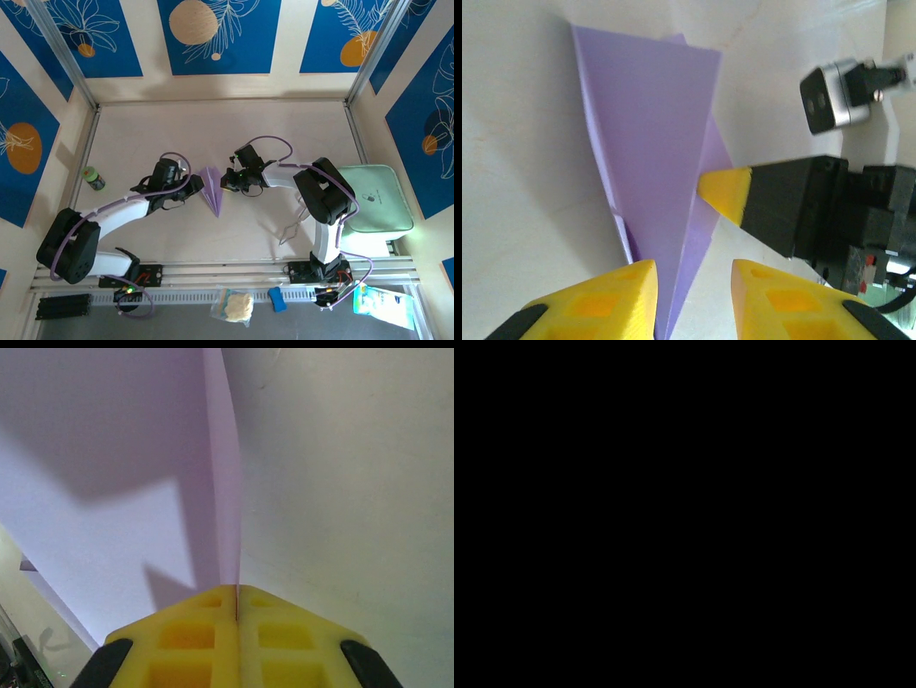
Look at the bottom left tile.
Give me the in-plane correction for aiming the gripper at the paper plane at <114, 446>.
4 centimetres to the left, then 3 centimetres up
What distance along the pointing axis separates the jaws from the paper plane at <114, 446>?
approx. 3 centimetres
